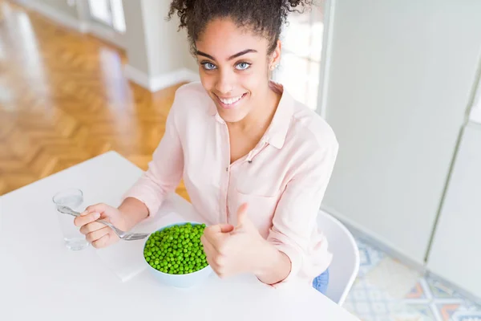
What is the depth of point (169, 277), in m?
0.95
